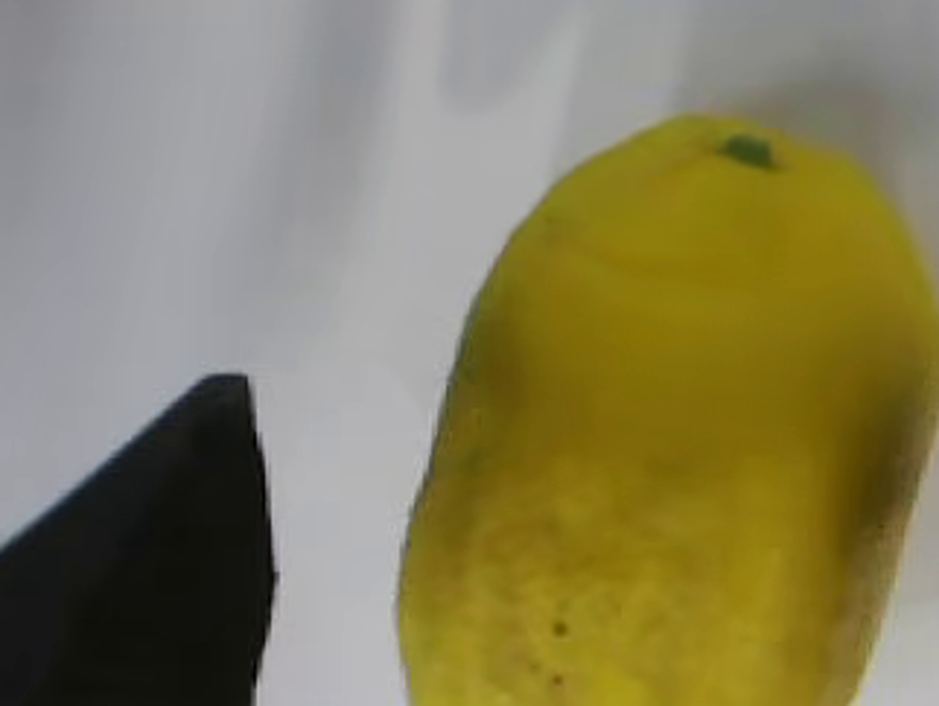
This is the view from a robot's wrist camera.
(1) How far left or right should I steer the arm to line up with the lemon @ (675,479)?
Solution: 0.005 metres to the right.
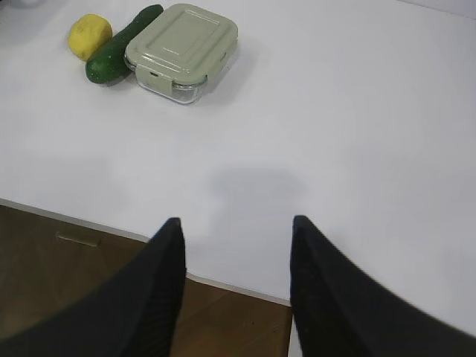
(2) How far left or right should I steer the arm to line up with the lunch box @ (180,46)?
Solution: 0.059 metres to the left.
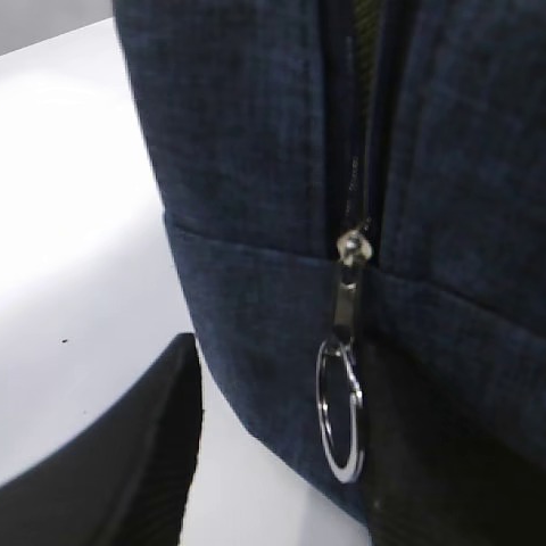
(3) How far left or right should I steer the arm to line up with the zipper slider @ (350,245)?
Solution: 0.014 metres to the right.
